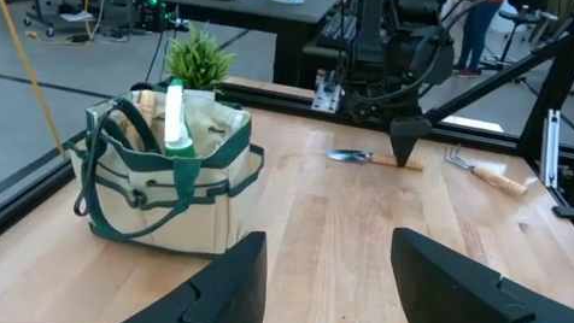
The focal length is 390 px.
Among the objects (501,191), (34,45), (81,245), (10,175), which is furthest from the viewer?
(34,45)

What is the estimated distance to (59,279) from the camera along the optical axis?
1.260 feet

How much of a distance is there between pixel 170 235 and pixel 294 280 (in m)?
0.139

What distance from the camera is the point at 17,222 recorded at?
44.6cm

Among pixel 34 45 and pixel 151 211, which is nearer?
pixel 151 211

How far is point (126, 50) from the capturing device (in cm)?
395.8

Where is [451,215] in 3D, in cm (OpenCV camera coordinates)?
(24.0, 7.9, 56.5)

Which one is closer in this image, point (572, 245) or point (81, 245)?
point (81, 245)

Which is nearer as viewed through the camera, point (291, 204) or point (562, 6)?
point (291, 204)

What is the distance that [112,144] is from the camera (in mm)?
352

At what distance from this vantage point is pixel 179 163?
333mm

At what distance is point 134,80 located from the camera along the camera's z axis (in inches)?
129.20

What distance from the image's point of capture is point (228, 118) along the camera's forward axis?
0.451 m

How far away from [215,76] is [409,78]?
1.059ft

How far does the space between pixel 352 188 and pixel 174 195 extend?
31.5 centimetres

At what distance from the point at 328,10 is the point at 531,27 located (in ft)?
13.901

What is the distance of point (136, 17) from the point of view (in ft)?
15.278

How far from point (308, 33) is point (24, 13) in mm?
4783

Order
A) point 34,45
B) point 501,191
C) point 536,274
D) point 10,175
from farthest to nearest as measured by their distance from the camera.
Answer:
point 34,45, point 10,175, point 501,191, point 536,274

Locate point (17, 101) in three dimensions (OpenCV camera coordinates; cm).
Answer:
(-183.9, -40.6, 266.5)

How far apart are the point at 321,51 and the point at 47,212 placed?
0.812 meters

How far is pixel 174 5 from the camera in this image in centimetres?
114.6

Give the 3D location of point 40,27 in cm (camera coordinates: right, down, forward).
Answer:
(-263.9, -143.7, 420.5)
